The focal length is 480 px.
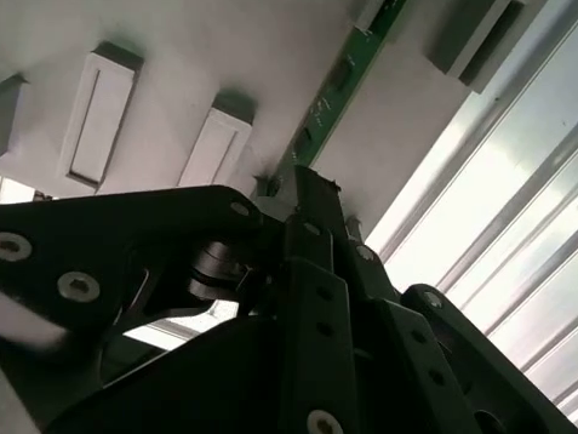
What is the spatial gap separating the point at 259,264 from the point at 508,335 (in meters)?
0.21

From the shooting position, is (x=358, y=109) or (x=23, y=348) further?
(x=358, y=109)

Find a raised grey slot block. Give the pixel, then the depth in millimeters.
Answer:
[378, 0], 153 millimeters

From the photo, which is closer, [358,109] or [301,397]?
[301,397]

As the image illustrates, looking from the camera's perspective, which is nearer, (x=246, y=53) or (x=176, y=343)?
(x=246, y=53)

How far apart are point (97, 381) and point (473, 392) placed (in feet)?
0.26

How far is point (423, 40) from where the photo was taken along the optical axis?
0.18 meters

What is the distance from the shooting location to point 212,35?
17.8 centimetres

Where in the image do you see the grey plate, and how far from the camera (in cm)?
[194, 7], 17.3 cm

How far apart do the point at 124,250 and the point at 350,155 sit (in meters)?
0.14

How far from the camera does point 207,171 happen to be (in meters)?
0.20

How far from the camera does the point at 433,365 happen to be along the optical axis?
0.290ft

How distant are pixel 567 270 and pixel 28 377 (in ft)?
0.84

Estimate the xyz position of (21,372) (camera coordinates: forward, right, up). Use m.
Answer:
(0.067, -0.038, -0.022)

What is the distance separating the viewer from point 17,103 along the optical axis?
189 mm

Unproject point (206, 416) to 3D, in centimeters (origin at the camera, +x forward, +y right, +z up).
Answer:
(6.7, -1.2, -2.8)

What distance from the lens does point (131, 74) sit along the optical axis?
174 mm

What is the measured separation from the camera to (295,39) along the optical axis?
180mm

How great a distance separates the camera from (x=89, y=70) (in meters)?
0.17
